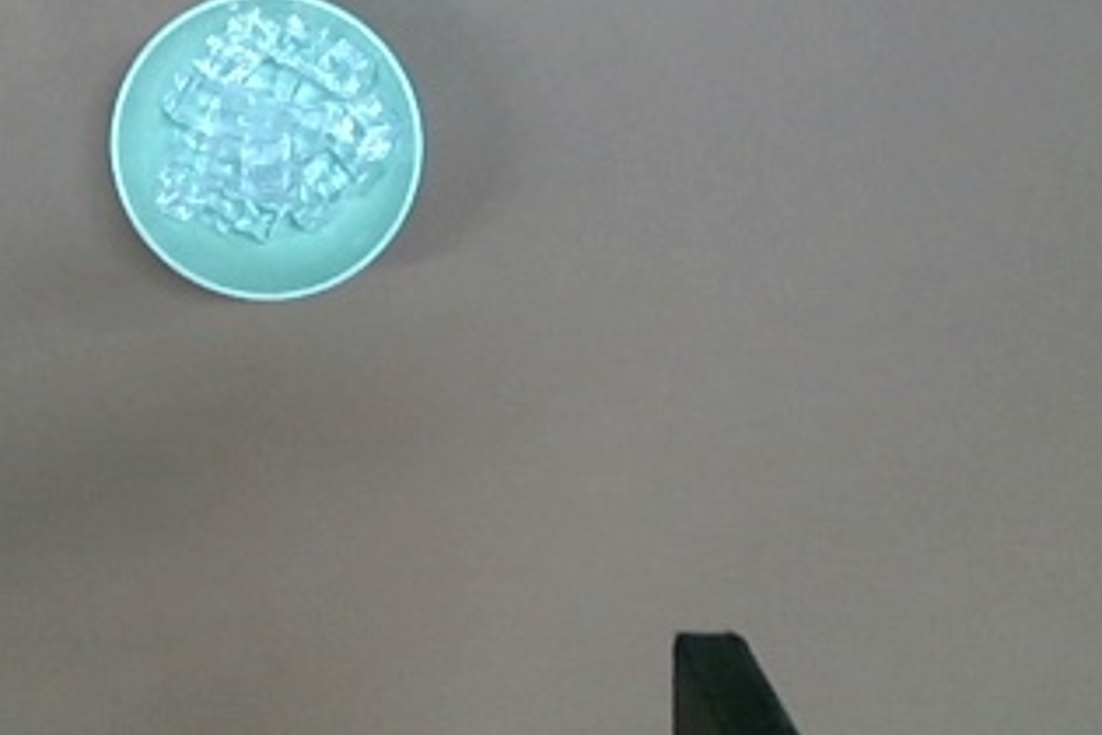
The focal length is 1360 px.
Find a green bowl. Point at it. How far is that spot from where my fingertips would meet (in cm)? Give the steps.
Where the fingertips would meet: pixel (275, 663), depth ~ 16.4 cm
Green bowl: pixel (306, 260), depth ~ 61.4 cm
Forward = object depth - fingertip depth = 61.4 - 16.4 = 45.0 cm
Right of the fingertips ~ -1.6 cm
Down from the fingertips ~ -1.9 cm
Distance = sqrt(forward**2 + right**2 + down**2) = sqrt(45.0**2 + (-1.6)**2 + (-1.9)**2) = 45.1 cm
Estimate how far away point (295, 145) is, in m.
0.612
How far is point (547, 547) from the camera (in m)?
0.662
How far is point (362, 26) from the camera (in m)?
0.591
